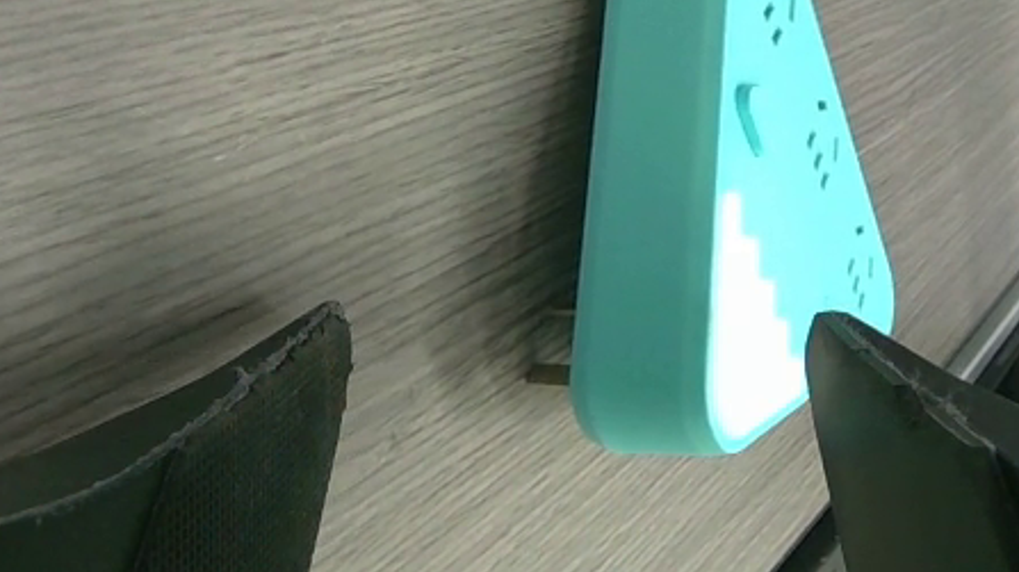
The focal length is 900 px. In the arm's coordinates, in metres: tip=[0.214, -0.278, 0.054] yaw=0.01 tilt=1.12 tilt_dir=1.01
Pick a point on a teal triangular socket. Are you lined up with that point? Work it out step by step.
Teal triangular socket: at (730, 149)
Where the gripper would land if it went straight down: (425, 310)
Error right in the image ≈ 0.042 m
Error up in the image ≈ 0.033 m
Image right, in the arm's axes = (cos(yaw), sin(yaw)) = (cos(0.01), sin(0.01)) = (1.000, 0.010)
Image up, in the arm's axes = (-sin(yaw), cos(yaw)) = (-0.010, 1.000)
Move = error right · image right + error up · image up = 0.042 · (1.000, 0.010) + 0.033 · (-0.010, 1.000) = (0.042, 0.033) m
New position = tip + move = (0.214, -0.278) + (0.042, 0.033) = (0.256, -0.245) m
Length of the move = √(0.042² + 0.033²) = 0.053 m
Lined up (within 0.02 m)? 0.053 ≥ 0.02, so no
